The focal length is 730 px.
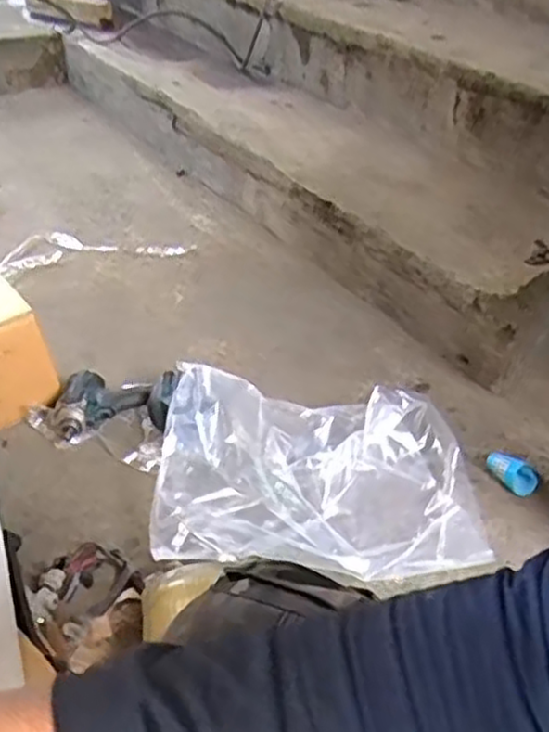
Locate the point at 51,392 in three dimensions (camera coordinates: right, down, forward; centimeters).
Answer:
(-38.7, 4.7, 128.1)

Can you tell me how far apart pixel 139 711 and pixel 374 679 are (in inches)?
4.03

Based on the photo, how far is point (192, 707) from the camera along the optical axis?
0.31 meters

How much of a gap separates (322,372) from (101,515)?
497 millimetres

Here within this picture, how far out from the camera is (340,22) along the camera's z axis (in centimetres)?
184.7

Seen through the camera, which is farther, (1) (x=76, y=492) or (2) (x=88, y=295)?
(2) (x=88, y=295)

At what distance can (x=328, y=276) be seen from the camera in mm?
1624

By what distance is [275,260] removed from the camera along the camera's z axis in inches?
68.09

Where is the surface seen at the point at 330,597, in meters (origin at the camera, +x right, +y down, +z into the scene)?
(0.038, 0.159, 0.498)

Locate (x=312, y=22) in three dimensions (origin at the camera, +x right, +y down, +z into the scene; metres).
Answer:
(0.101, -0.895, 1.947)

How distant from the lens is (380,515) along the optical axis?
42.36 inches

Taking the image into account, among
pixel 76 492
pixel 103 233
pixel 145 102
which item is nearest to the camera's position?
pixel 76 492

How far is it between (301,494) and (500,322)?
18.36 inches

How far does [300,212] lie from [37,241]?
0.64 m

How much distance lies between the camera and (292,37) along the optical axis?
2.05 m

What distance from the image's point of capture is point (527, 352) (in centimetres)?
132.2

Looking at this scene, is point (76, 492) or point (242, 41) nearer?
point (76, 492)

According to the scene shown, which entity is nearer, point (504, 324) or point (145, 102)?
point (504, 324)

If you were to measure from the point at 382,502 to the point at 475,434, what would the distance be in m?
0.22

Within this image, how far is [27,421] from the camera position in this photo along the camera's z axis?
49.75 inches

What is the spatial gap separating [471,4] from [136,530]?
154.0 centimetres

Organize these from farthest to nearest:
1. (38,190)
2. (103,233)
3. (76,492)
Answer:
(38,190) → (103,233) → (76,492)

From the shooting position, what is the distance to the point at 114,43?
2.46 m
